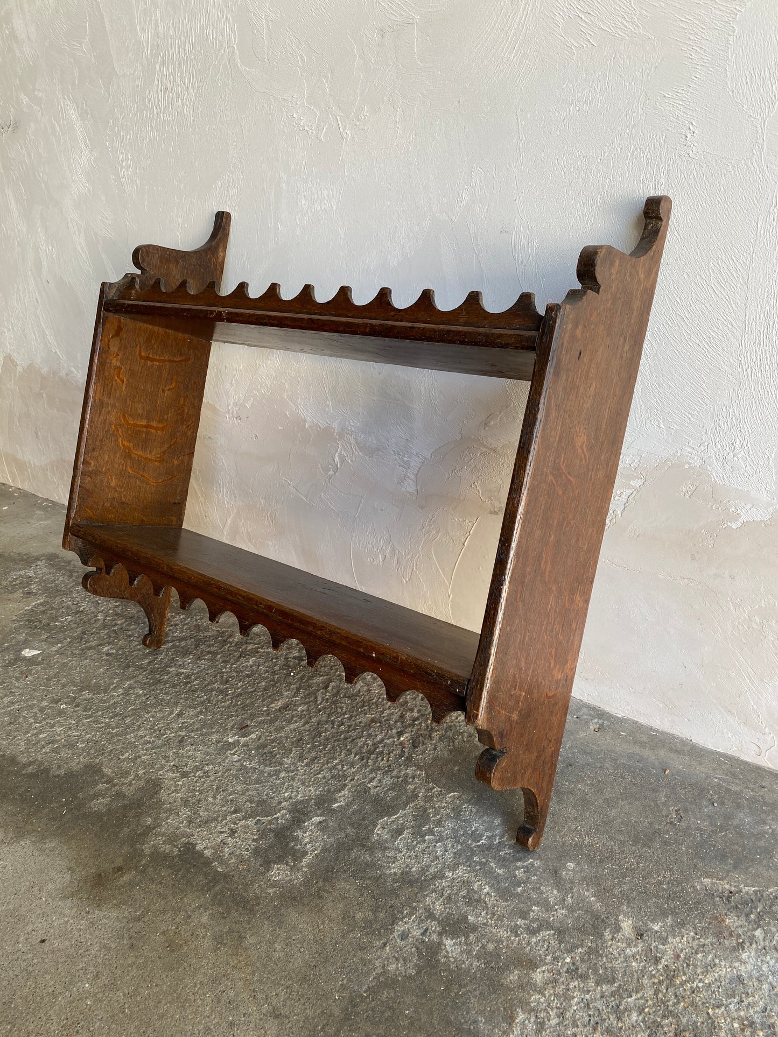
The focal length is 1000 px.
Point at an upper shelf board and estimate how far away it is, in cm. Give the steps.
Pixel: (354, 321)
Opposite edges: (108, 302), (534, 345)
Size in the image = sqrt((534 - 108)**2 + (345 - 302)**2) = 428 px
Real size ~ 43.1 cm
Distance from the camera = focal length * real size / size in the image = 1000 * 43.1 / 428 = 100.7 cm
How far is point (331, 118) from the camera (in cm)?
123.5
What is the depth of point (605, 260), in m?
0.862
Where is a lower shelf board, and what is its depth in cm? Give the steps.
Pixel: (296, 609)
Opposite edges: (72, 525), (468, 674)
Size in the image = sqrt((468 - 72)**2 + (674 - 525)**2) = 423 px
Real size ~ 43.5 cm
Distance from the camera = focal length * real size / size in the image = 1000 * 43.5 / 423 = 102.8 cm
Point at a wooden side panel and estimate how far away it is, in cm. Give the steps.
Pixel: (561, 520)
Opposite edges: (520, 841), (650, 198)
Size in the image = sqrt((650 - 520)**2 + (841 - 198)**2) = 656 px
Real size ~ 59.0 cm
Distance from the camera = focal length * real size / size in the image = 1000 * 59.0 / 656 = 89.9 cm
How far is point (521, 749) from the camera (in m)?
0.927
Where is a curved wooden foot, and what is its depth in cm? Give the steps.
Pixel: (510, 779)
Opposite edges: (478, 732), (541, 839)
Size in the image = sqrt((541 - 478)**2 + (839 - 732)**2) = 124 px
Real size ~ 11.5 cm
Distance from the camera = focal length * real size / size in the image = 1000 * 11.5 / 124 = 92.7 cm
